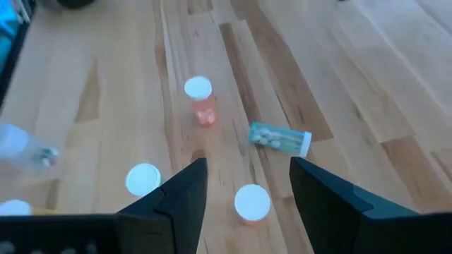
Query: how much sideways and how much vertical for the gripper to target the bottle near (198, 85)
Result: Go 4.3 cm to the left and 1.6 cm up.
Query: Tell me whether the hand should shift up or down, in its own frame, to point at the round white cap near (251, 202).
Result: In the gripper's frame, the vertical direction toward the round white cap near (251, 202) is down.
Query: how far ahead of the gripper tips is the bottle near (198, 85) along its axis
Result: Roughly 13.0 cm ahead of the tips.
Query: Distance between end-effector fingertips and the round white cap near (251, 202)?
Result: Close to 7.0 cm.
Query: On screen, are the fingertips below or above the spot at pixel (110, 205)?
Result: The fingertips appear above the spot at pixel (110, 205) in the photo.
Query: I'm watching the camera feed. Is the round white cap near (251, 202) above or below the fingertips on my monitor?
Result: In the frame, the round white cap near (251, 202) is below the fingertips.
